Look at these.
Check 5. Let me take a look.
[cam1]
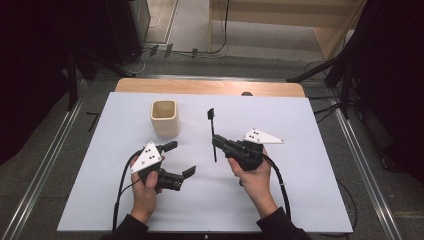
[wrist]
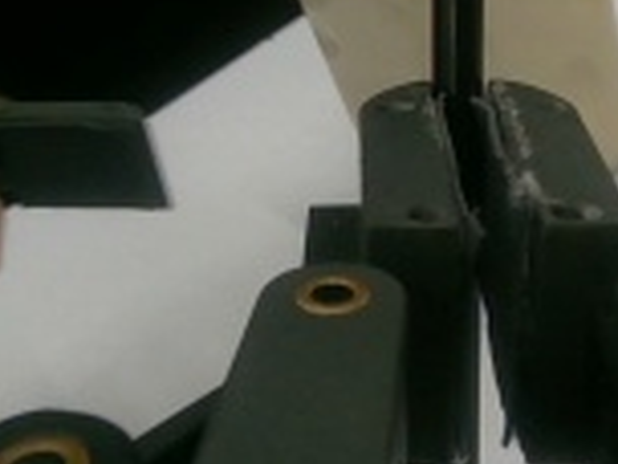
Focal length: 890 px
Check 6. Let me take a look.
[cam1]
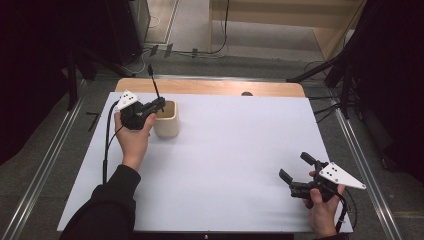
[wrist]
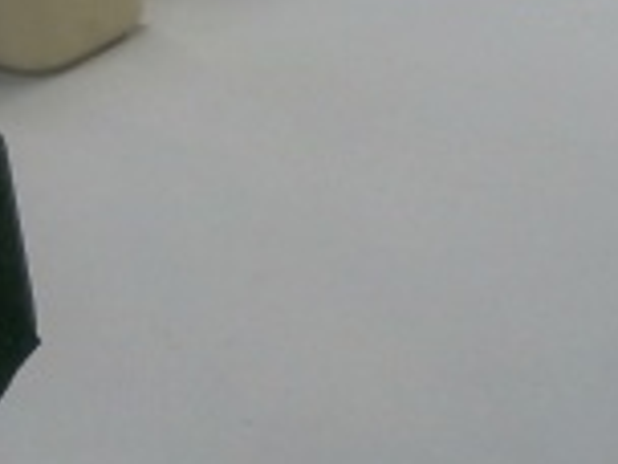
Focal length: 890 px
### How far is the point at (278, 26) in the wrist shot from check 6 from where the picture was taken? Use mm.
It's about 451 mm away.

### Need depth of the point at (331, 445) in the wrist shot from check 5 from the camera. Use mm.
Depth: 59 mm.

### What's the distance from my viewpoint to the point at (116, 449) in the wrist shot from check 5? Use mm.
Its depth is about 63 mm.

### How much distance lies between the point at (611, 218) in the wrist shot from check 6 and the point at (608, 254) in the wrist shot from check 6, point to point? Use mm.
~18 mm

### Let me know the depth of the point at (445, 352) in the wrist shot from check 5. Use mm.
Its depth is about 86 mm.

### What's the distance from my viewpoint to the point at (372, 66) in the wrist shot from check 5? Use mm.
Close to 285 mm.

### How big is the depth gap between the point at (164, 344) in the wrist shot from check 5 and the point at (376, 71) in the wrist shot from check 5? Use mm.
By about 65 mm.

